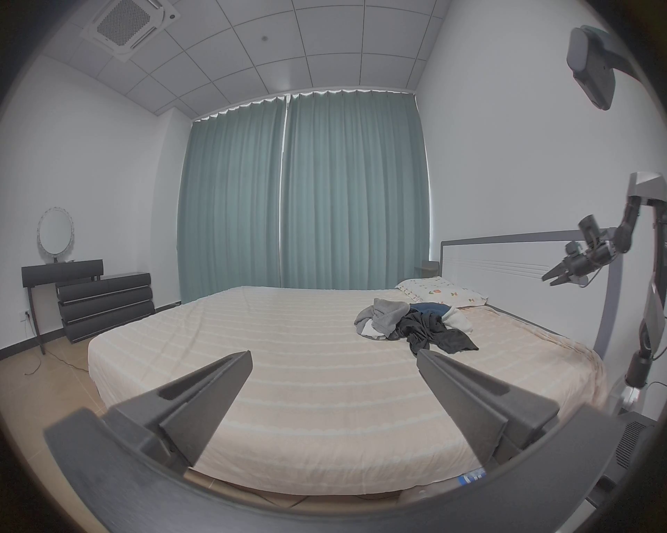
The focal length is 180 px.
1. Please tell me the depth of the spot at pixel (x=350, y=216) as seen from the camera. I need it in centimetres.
It's 190.8 cm away.
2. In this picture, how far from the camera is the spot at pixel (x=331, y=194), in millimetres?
1899 mm from the camera.
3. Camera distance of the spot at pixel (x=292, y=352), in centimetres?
Maybe 58.2 cm.
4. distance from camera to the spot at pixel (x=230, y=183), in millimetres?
I'd say 1963 mm.
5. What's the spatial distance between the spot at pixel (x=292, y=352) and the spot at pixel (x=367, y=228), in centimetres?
Roughly 158.7 cm in a straight line.
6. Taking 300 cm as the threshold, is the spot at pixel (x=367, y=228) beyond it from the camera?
No.
